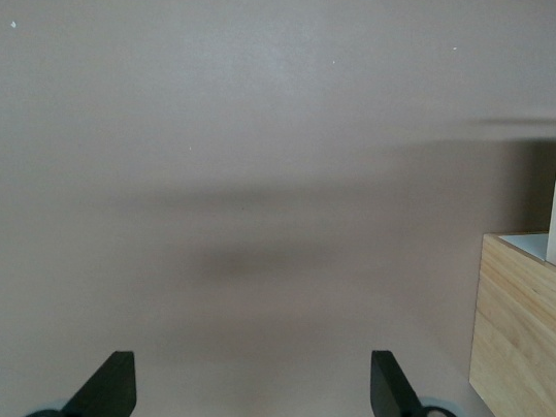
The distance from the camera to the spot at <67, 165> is 53.7 cm.
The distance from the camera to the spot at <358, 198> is 56.7 cm.
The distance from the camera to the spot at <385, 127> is 54.5 cm.
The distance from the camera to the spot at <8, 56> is 50.2 cm.
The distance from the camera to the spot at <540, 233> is 59.4 cm.
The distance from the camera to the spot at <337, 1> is 50.4 cm.
